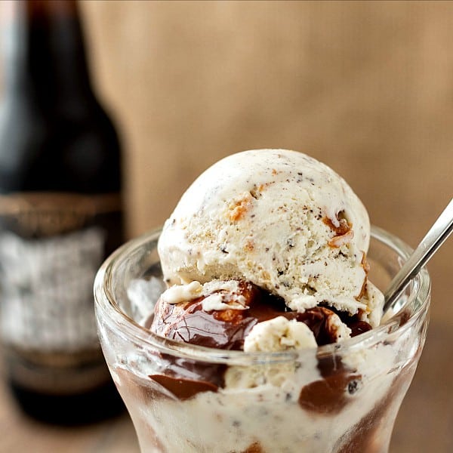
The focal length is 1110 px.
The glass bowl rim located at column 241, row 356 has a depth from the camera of 279 mm.
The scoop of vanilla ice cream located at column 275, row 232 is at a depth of 314 mm.
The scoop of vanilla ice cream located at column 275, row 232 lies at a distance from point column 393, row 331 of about 45 mm.
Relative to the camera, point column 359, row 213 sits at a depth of 329 mm.
